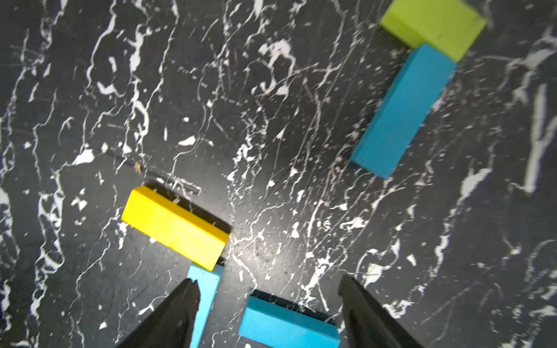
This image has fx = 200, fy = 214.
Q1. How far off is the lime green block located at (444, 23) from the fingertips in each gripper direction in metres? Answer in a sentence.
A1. The gripper-frame move from the fingertips to the lime green block located at (444, 23) is 0.119 m right, 0.116 m up and 0.104 m forward.

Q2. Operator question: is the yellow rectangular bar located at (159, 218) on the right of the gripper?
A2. No.

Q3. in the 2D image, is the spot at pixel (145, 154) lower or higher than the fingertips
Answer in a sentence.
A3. The spot at pixel (145, 154) is higher in the 2D image.

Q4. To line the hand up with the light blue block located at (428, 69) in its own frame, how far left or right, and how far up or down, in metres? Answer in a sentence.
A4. Aligning the claw with the light blue block located at (428, 69) in the gripper's own frame takes 0.110 m right and 0.089 m up.

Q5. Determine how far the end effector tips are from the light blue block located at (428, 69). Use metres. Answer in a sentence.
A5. Right now, the light blue block located at (428, 69) is 0.170 m from the gripper tips.

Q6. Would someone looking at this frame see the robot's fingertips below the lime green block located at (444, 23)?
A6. Yes.

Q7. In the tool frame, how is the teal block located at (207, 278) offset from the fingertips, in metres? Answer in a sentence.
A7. In the gripper's frame, the offset from the fingertips to the teal block located at (207, 278) is 0.058 m left, 0.065 m down and 0.054 m forward.

